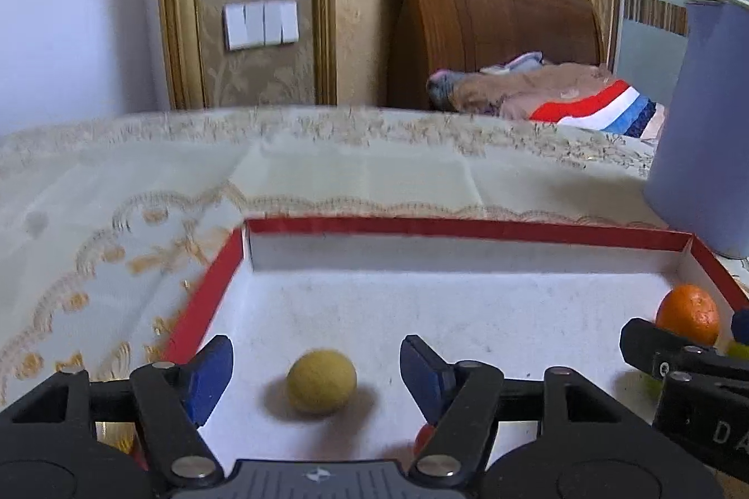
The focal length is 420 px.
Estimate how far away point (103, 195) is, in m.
0.340
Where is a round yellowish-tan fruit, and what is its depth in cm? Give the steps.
Location: (322, 379)
Edge pixels: (286, 382), (356, 382)
Apparent size = 356 − 286 = 70 px
True size ≈ 2.8 cm
Distance from the camera = focal length × true size / apparent size = 420 × 2.8 / 70 = 16.8 cm
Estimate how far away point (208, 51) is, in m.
0.752
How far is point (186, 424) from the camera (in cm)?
7.2
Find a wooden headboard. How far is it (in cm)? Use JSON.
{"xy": [471, 12], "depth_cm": 109.6}
